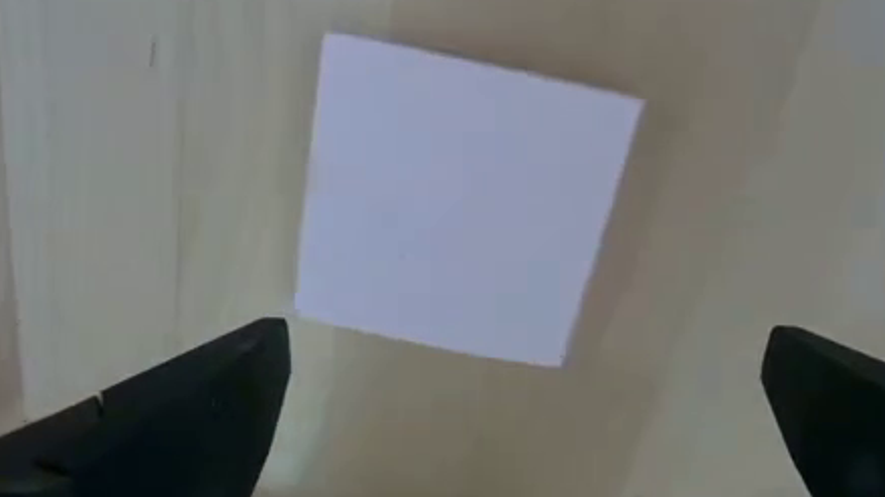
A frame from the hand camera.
Input: To grasp the pale square block, what opening width is needed, in mm? Roughly is fine. Don't use digits.
Output: Seventy-eight millimetres.
Input: I want to know how far the bench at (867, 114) is from the camera. I need it in mm. Roughly is fine. Don't use digits.
Output: One hundred fifty-eight millimetres.
Input: Please report the distance between the lens and the pale square block. I need it in mm. Roughly is fine. Don't use digits.
Output: One hundred seventy-one millimetres.
